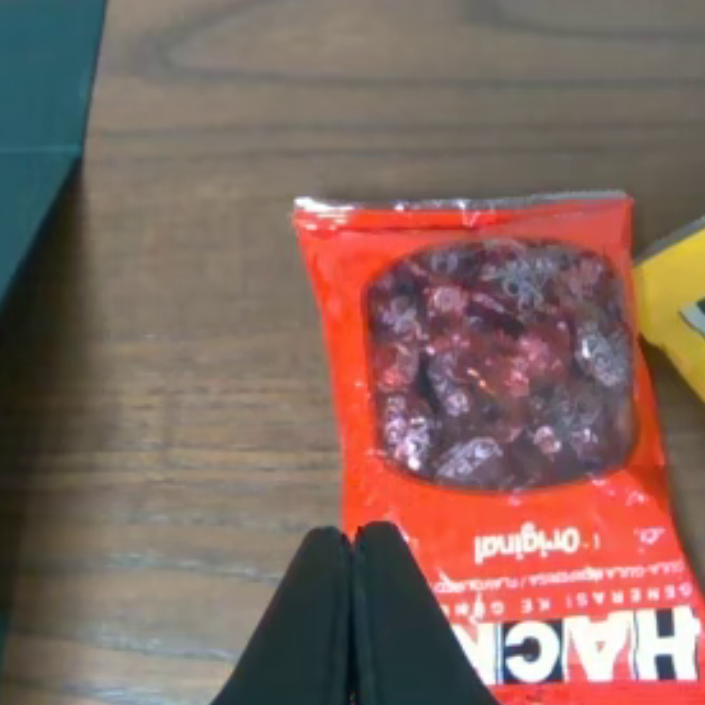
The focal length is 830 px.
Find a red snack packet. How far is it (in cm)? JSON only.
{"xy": [504, 455], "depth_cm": 23.8}
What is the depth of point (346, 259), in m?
0.262
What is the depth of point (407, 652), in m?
0.064
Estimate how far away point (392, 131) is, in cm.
30.7
